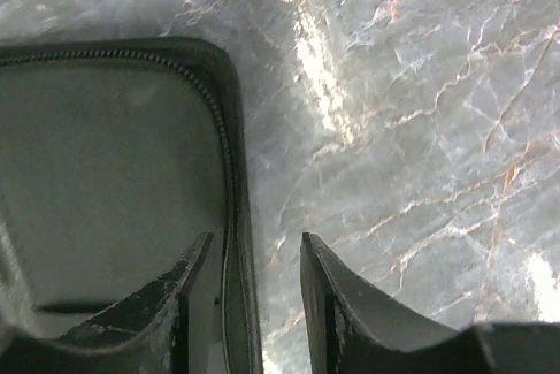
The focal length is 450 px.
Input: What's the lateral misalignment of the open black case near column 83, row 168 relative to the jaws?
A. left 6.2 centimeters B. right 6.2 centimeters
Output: A
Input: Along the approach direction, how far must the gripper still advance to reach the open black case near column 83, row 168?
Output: 2.5 centimeters
